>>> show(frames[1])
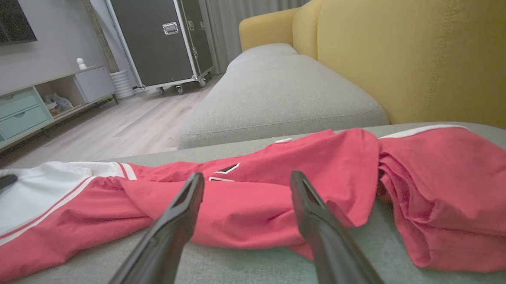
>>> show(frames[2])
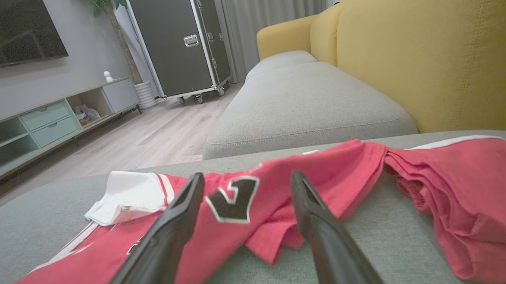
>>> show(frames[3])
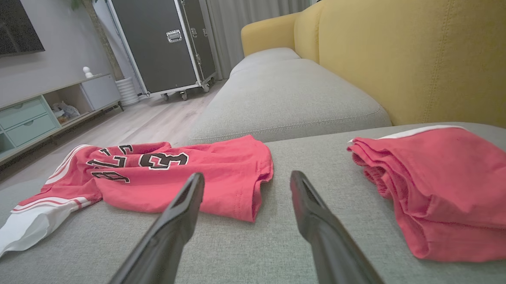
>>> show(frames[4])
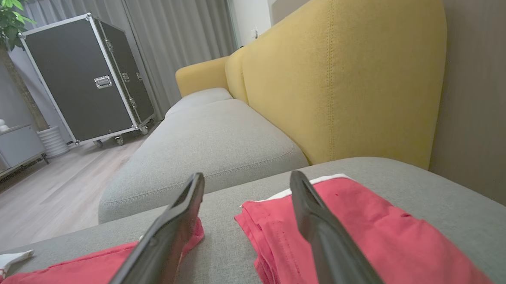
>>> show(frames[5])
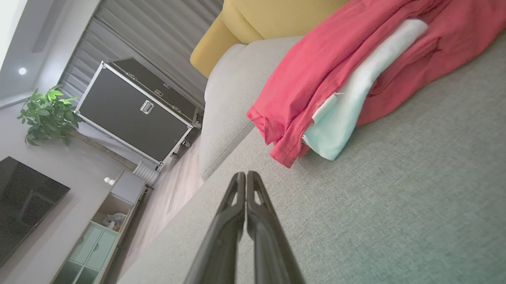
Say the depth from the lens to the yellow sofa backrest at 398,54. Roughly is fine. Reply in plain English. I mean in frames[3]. Estimated at 52 centimetres.
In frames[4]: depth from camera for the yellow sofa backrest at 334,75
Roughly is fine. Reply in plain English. It's roughly 45 centimetres from the lens.
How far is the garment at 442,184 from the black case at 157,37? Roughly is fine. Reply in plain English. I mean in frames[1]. It's about 269 centimetres.
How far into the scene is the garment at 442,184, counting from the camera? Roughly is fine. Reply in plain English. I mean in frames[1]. Maybe 15 centimetres.
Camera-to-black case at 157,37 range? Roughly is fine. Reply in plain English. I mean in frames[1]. 230 centimetres or so.
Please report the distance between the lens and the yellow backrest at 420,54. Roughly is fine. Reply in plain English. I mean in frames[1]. It's 45 centimetres away.
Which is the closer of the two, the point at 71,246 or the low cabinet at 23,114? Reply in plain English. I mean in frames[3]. I'd say the point at 71,246.
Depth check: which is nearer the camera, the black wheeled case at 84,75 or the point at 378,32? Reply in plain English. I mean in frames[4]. Going with the point at 378,32.
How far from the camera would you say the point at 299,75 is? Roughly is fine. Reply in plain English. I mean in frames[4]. Looks like 55 centimetres.
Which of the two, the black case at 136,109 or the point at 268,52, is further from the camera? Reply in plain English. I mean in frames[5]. The black case at 136,109 is the farther one.
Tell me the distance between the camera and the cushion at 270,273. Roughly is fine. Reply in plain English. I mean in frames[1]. Maybe 15 centimetres.
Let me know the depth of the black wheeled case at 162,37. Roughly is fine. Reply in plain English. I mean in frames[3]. Around 232 centimetres.
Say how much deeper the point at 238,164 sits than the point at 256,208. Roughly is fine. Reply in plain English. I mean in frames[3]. 8 centimetres, approximately.
